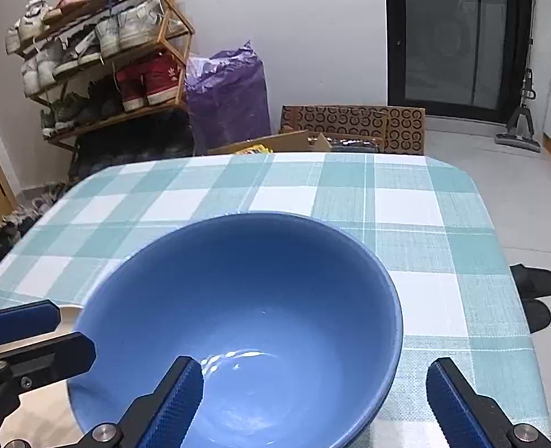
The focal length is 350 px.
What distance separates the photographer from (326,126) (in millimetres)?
1147

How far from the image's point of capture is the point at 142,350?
19.8 cm

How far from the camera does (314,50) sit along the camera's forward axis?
1.07 m

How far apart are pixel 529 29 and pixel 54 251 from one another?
203.5cm

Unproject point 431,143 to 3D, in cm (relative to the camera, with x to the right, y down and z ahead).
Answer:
(76.2, -42.4, 158.3)

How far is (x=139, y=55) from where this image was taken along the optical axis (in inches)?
38.74

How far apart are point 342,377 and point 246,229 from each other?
111mm

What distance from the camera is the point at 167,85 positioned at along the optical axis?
100.6cm

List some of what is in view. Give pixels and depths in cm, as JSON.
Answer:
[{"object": "cream plate", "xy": [35, 419], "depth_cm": 20.7}, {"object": "shoe rack", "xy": [112, 51], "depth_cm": 90.4}, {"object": "large blue bowl", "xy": [253, 312], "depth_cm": 23.5}]

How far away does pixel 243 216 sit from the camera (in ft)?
0.75

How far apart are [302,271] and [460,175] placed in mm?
336

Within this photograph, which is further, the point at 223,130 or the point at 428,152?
the point at 428,152

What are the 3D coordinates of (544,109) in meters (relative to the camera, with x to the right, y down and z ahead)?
(1.419, -0.694, 1.406)

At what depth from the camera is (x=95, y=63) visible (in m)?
0.94

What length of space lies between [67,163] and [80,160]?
440 mm

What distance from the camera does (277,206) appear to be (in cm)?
42.2

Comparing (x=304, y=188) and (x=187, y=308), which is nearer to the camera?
(x=187, y=308)

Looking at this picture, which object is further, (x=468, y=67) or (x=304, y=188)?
(x=468, y=67)
